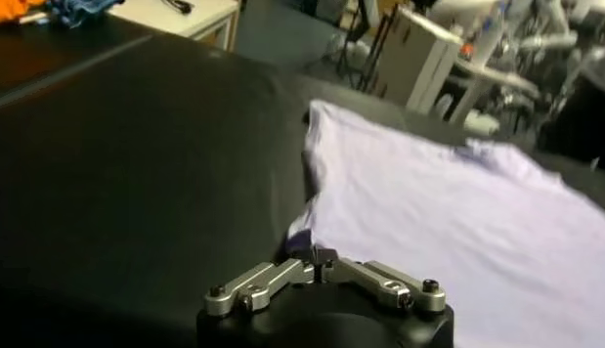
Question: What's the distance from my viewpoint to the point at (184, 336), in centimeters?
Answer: 21.2

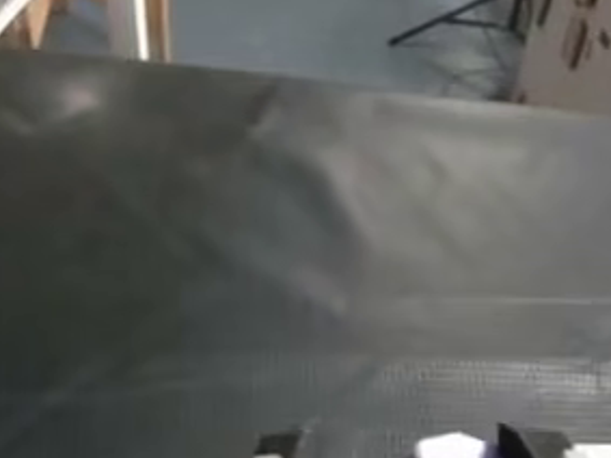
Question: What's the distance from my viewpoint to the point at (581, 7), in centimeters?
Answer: 145.3

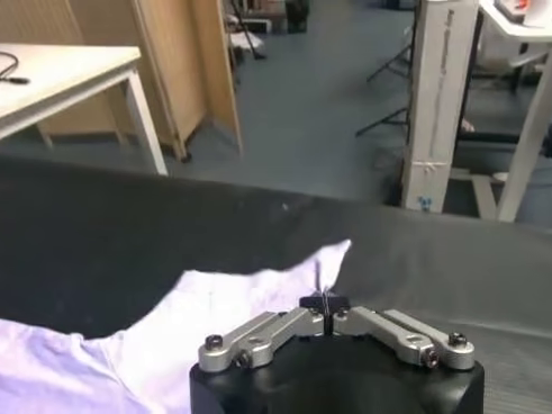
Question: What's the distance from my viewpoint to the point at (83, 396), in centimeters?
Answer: 24.2

